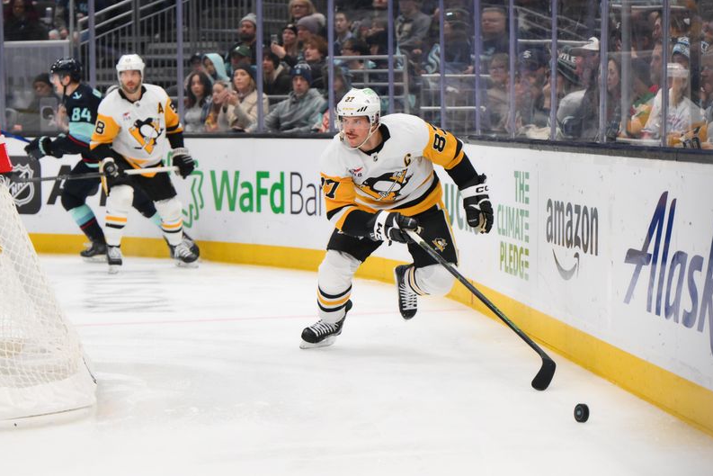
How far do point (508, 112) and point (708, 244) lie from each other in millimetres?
4941

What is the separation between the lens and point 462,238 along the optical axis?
11.6 metres

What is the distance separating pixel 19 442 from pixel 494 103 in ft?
18.6

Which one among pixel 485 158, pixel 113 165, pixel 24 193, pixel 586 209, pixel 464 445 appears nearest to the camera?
pixel 464 445

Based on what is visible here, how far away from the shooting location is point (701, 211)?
672 centimetres

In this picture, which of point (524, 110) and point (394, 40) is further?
point (394, 40)

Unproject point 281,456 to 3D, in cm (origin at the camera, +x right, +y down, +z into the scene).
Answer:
(-21, 62, 641)

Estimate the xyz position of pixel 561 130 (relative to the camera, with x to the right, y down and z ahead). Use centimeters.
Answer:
(90, -47, 995)

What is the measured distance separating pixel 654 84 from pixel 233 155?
749cm

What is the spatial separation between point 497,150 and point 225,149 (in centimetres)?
508

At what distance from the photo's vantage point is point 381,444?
668cm

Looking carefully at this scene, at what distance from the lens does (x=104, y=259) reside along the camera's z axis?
1548cm

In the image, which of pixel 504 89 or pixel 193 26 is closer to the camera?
pixel 504 89

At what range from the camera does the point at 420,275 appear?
30.9ft

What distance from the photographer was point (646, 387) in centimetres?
748

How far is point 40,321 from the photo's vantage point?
757 cm

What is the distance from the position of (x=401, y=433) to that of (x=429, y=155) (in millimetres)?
2391

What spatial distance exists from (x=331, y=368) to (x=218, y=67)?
749 cm

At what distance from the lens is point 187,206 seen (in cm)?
1581

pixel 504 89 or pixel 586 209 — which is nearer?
pixel 586 209

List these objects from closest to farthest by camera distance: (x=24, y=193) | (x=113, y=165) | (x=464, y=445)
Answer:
(x=464, y=445) → (x=113, y=165) → (x=24, y=193)

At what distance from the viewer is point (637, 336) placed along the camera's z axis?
7.61 meters

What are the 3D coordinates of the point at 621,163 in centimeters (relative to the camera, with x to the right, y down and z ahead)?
(92, -26, 792)
